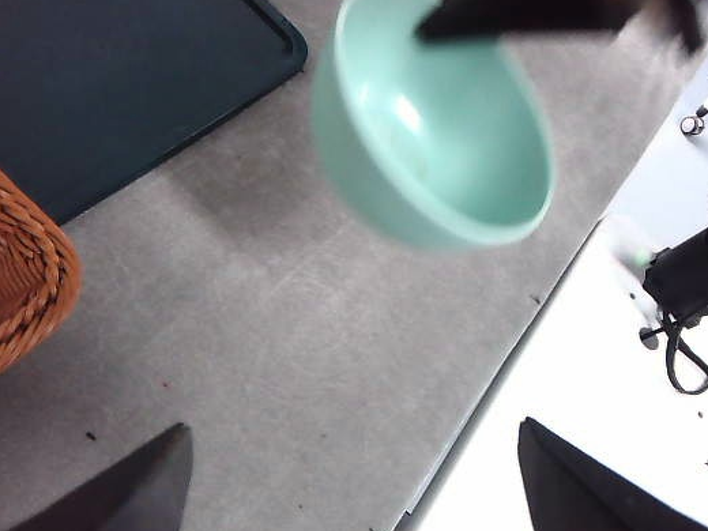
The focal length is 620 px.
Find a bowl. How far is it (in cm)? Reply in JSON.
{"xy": [458, 125], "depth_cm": 34.8}
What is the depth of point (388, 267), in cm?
42.3
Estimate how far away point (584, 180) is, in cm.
55.7
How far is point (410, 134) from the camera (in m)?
0.354
